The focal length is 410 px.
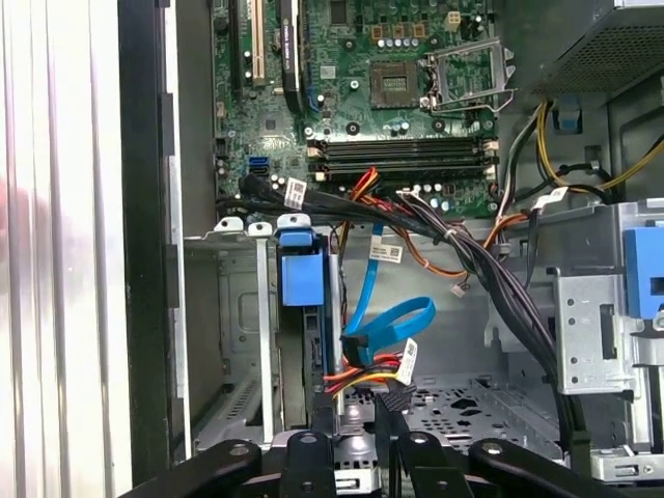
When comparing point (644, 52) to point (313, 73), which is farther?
point (313, 73)

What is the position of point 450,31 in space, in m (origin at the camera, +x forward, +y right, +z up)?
(0.360, 0.107, 0.196)

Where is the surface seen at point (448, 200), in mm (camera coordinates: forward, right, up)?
(356, 103, 46)

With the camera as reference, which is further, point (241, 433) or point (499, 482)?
point (241, 433)

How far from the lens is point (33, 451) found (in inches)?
14.65

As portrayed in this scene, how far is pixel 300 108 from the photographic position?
321mm

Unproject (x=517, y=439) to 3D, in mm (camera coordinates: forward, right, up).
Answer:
(254, 117, -115)

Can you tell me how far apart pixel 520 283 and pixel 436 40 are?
22.7 centimetres

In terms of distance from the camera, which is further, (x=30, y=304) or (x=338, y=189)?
(x=30, y=304)

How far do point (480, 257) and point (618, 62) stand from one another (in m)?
0.167

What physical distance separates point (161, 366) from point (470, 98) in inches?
12.10

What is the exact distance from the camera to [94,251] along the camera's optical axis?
37.6 cm

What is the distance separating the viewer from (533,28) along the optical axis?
0.302 m

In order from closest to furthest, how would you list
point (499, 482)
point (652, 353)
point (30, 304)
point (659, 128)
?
point (499, 482)
point (652, 353)
point (659, 128)
point (30, 304)

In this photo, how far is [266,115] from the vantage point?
1.179ft

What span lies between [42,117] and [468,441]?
17.54 inches

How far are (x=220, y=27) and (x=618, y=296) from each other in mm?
362

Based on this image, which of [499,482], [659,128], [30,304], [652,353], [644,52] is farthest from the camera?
[30,304]

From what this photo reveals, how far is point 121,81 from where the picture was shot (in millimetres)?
200

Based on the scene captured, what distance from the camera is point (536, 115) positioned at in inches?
13.77

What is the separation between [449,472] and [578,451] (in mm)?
159

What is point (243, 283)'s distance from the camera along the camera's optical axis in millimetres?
369

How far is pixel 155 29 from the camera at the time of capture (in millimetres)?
201
